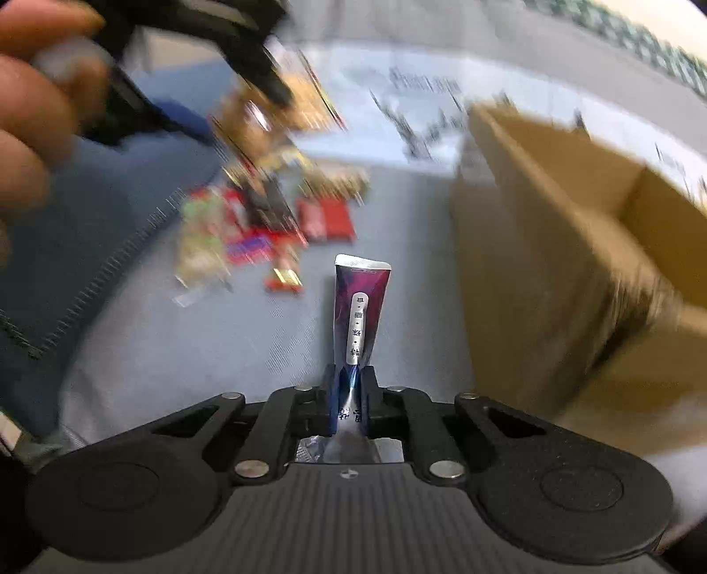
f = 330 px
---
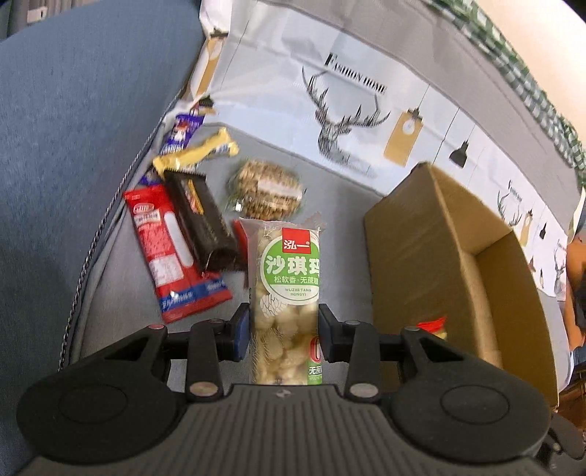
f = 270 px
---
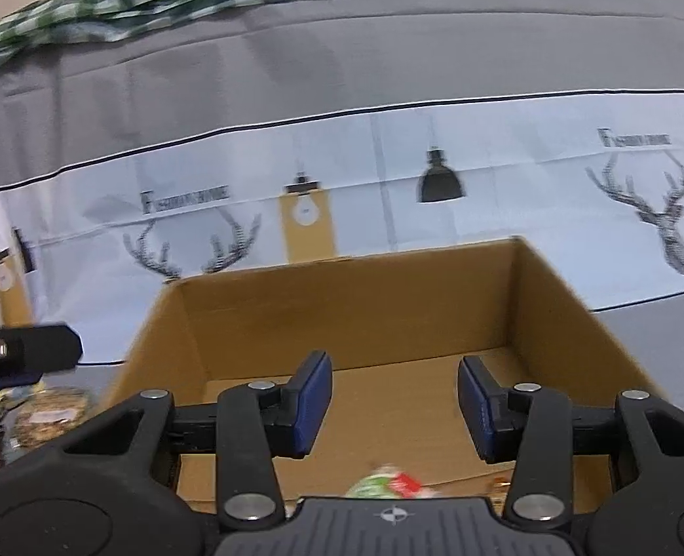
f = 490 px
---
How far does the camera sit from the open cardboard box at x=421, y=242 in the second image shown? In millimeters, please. 264 mm
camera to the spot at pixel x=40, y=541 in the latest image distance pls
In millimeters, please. 45 mm
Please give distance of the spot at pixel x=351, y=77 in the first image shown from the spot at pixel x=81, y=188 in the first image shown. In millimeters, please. 510 mm
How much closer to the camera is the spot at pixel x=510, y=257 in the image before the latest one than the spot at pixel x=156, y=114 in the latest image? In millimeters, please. 205 mm
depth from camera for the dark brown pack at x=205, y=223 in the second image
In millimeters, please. 244 mm
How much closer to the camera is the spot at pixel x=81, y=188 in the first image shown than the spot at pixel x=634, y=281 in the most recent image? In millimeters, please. 343 mm
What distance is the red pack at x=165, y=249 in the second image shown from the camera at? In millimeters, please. 227 mm
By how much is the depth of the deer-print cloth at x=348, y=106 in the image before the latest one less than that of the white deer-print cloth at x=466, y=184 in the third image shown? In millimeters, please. 118 mm
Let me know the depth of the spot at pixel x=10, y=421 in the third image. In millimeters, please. 416 mm
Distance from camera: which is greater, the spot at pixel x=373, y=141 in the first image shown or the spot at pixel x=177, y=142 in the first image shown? the spot at pixel x=373, y=141 in the first image shown
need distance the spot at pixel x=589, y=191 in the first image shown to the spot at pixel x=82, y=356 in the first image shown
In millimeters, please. 551 mm
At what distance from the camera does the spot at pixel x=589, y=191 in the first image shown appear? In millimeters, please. 337 mm
